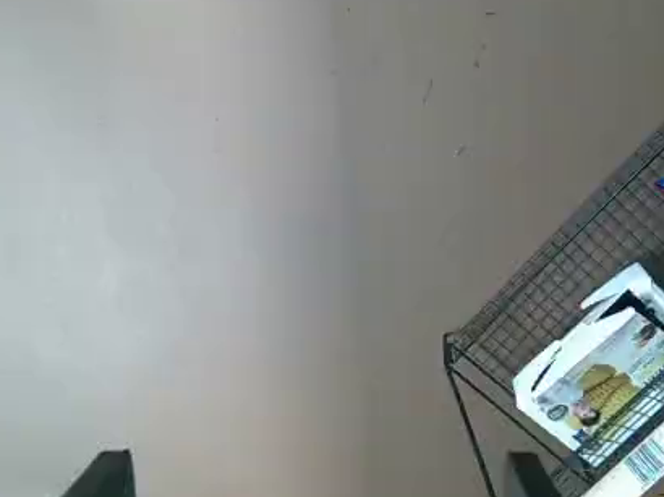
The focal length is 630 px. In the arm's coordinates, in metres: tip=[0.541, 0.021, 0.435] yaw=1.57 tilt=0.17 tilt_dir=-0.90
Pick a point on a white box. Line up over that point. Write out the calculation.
White box: at (616, 371)
Spot straight below the gripper: (414, 194)
Offset right in the image ≈ 0.172 m
Offset up in the image ≈ -0.139 m
Image right, in the arm's axes = (cos(yaw), sin(yaw)) = (cos(1.57), sin(1.57)) = (0.001, 1.000)
Image up, in the arm's axes = (-sin(yaw), cos(yaw)) = (-1.000, 0.001)
Move = offset right · image right + offset up · image up = 0.172 · (0.001, 1.000) + (-0.139) · (-1.000, 0.001) = (0.139, 0.172) m
Goal = tip + move = (0.541, 0.021) + (0.139, 0.172) = (0.680, 0.193) m
Distance to move = √(0.139² + 0.172²) = 0.221 m
Lined up before the move (within 0.02 m)? 0.221 ≥ 0.02, so no
